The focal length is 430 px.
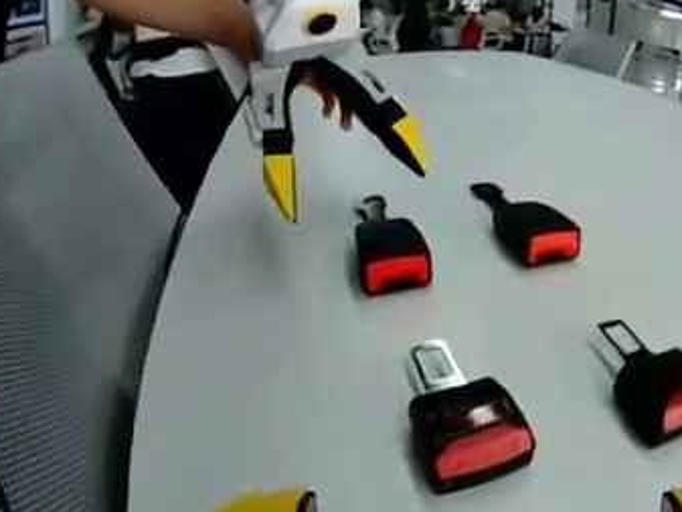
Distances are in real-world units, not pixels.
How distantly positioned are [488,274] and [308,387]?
0.518 feet

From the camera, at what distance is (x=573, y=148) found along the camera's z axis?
53.5cm

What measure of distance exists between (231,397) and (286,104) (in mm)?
213

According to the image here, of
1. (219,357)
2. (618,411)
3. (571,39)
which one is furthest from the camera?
(571,39)

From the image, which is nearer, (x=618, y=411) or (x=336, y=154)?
(x=618, y=411)

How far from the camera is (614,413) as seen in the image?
0.183 meters

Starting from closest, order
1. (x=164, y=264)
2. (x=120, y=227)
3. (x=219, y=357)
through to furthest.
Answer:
(x=219, y=357) < (x=120, y=227) < (x=164, y=264)

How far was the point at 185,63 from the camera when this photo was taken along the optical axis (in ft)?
3.546

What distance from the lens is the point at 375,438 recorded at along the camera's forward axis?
0.203m

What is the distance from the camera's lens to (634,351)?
0.676 feet

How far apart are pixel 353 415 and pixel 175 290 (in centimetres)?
21.0

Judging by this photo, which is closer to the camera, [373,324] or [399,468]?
[399,468]

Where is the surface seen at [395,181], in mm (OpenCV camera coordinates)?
(59, -84, 478)

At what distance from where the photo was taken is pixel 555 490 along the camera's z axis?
0.156 metres

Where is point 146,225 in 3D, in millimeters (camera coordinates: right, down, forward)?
(-206, -37, 418)

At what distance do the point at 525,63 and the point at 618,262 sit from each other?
1.172 m

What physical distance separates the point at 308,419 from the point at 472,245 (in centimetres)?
20.2

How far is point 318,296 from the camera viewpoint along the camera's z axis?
1.024 ft

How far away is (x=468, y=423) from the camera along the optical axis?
0.171m

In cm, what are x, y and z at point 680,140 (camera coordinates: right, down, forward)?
(58.2, -23.8, 57.5)

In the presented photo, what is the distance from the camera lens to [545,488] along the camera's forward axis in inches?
6.25

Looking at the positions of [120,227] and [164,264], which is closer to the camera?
[120,227]

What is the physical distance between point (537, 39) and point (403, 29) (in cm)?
151.6
